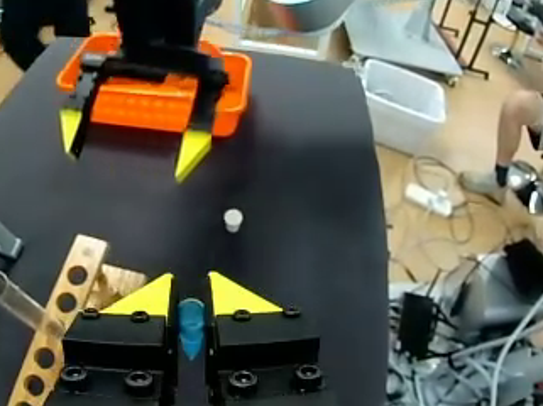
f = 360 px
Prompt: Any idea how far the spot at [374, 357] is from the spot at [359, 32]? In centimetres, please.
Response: 213.9 centimetres

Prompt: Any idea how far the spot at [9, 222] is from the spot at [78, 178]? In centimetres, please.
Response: 12.4 centimetres

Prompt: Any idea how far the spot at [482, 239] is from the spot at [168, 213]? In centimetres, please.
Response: 151.8 centimetres

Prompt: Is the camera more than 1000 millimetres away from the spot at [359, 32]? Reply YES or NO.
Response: YES

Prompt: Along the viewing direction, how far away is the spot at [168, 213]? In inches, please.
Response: 18.2 inches

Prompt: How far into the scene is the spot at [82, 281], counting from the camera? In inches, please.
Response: 12.7 inches

